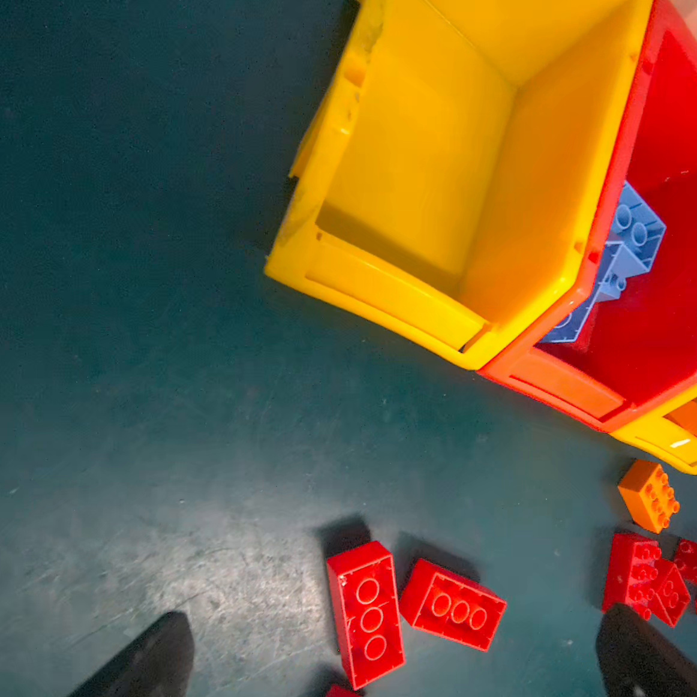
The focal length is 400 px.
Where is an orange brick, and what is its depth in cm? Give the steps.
Position in the image: (648, 493)
Edge pixels: (627, 506), (669, 486)
Apparent span = √((669 - 627)² + (506 - 486)²) = 47 px
Physical span ≈ 3.7 cm
Depth = focal length × physical span / apparent span = 400 × 3.7 / 47 = 31.5 cm
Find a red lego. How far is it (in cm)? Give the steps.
Position in the image: (360, 571)
Edge pixels: (357, 548), (377, 678)
Apparent span = √((377 - 357)² + (678 - 548)²) = 132 px
Physical span ≈ 6.9 cm
Depth = focal length × physical span / apparent span = 400 × 6.9 / 132 = 20.9 cm
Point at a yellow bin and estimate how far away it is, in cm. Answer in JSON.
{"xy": [456, 151], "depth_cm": 23.4}
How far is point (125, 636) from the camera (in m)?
0.18
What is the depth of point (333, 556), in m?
0.23
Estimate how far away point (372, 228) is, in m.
0.21
